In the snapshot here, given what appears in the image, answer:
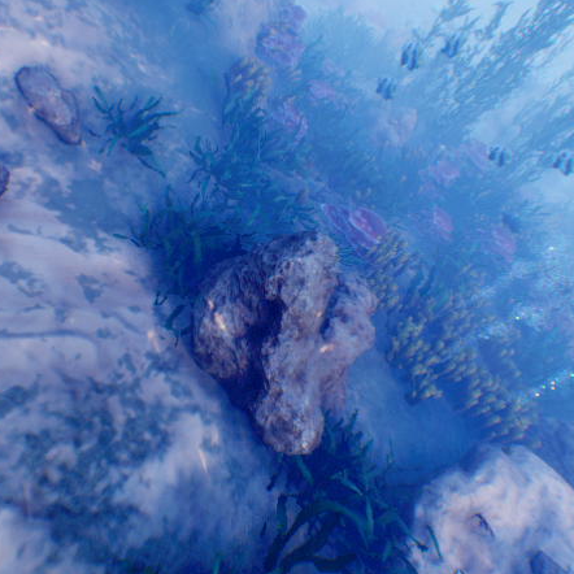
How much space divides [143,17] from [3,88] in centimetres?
391

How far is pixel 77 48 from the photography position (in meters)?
6.50

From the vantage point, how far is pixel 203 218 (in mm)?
6618

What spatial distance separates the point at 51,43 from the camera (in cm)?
618

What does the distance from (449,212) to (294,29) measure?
7505 millimetres

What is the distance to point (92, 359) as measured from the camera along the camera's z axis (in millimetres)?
4536

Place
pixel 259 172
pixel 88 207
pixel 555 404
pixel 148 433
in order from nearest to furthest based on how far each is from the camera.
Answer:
pixel 148 433, pixel 88 207, pixel 259 172, pixel 555 404

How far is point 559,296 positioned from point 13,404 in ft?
43.0

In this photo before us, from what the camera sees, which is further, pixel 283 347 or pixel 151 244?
pixel 151 244

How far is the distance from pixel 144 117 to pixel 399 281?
6845 millimetres

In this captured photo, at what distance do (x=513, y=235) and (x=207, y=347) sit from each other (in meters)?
11.7

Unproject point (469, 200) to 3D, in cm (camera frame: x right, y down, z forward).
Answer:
(555, -272, 1313)

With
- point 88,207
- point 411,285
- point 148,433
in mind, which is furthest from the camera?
point 411,285

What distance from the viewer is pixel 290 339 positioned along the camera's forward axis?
203 inches

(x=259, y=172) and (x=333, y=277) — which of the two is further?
(x=259, y=172)

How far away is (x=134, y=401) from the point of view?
458cm

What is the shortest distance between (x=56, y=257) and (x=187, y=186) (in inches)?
127

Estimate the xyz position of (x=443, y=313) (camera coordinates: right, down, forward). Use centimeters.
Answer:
(341, 53, 960)

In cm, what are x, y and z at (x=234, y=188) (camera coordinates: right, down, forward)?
(-112, -207, 843)

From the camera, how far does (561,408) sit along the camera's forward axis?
10.2 m

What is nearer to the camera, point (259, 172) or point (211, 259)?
point (211, 259)

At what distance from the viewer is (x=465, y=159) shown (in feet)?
49.1

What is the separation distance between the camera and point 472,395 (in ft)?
28.6
